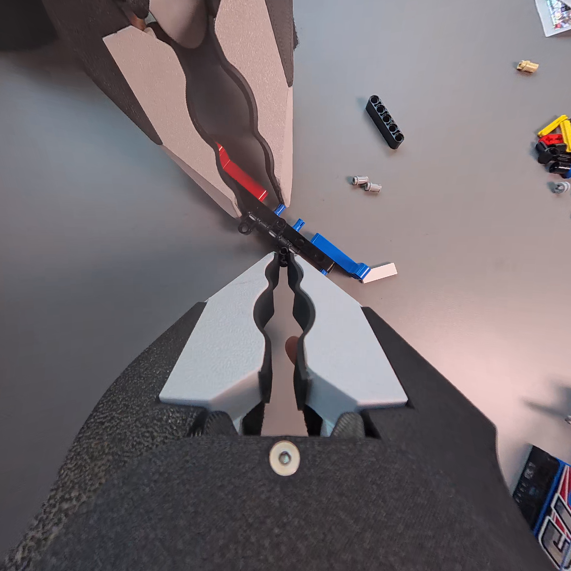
Input: Can you tell how far the blue panel at (337,256) is from the camera?
Output: 16.4 cm.
Input: What's the camera's distance to the printed sheet at (564,2)?
Output: 18.8 cm.
Input: Tell me whether the point at (190,330) is closer to the camera than the point at (15,533). (Y/N)
Output: Y.
Input: If you measured straight from the point at (1,503) to the point at (15,533) with a ruler, what would you get?
Output: 1.9 cm.
Input: So how far is the blue panel at (337,256) from the printed sheet at (564,2)?
Output: 26.4 cm.
Input: Camera-to-point at (389,299) range?
Output: 17.1 cm.
